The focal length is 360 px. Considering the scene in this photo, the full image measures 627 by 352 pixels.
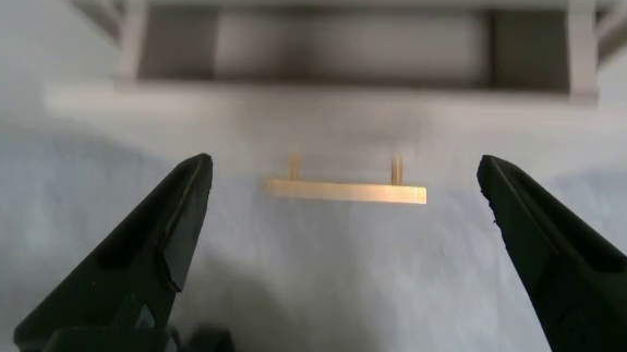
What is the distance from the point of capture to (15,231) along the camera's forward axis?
2.755 ft

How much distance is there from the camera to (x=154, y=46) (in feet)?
0.99

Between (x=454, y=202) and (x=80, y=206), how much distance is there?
2.725ft

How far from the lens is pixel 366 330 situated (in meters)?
0.74

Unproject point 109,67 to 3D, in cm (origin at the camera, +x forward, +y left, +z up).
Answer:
(34.6, 19.6, 10.5)

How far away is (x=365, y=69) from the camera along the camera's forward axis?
1.279 feet

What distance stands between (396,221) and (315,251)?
17.8 centimetres

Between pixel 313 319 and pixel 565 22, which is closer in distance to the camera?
pixel 565 22

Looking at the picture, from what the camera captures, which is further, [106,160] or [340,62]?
[106,160]

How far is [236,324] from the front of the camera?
76.9 centimetres

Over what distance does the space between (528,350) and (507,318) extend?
7.1cm

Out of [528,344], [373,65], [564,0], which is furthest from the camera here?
[528,344]

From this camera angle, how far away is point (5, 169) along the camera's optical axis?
2.830 ft

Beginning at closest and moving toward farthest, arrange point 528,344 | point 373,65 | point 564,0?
point 564,0
point 373,65
point 528,344

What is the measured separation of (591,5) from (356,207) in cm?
55.0

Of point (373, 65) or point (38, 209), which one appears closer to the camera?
point (373, 65)

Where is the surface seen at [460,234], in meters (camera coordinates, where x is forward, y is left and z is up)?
(0.722, -0.299, -0.120)

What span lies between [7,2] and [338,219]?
1.984ft

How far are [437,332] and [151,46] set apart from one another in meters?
0.72

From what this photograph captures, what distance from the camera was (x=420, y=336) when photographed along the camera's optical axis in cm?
72.7

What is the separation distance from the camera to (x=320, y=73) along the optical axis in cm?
39.4

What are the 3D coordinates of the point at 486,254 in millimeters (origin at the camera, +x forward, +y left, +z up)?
(711, -348, -158)

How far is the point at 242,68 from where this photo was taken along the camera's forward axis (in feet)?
1.33
